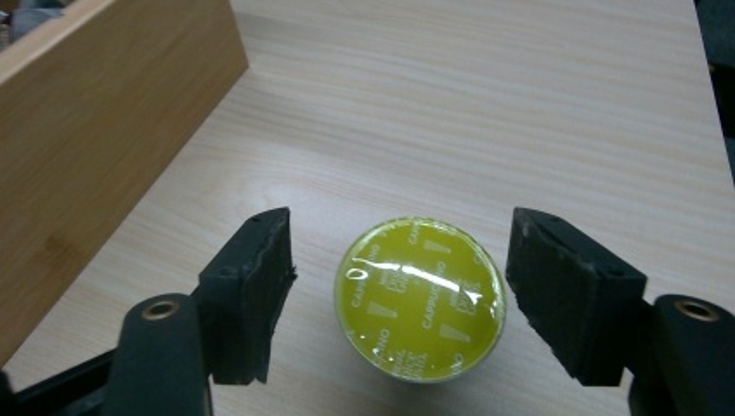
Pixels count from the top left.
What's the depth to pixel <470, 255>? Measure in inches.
4.8 inches
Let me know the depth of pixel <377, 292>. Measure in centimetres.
11.5 centimetres
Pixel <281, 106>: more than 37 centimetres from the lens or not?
no
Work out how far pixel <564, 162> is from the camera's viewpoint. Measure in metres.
0.191 metres
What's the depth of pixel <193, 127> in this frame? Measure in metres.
0.202 metres
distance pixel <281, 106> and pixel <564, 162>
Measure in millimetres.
155 millimetres
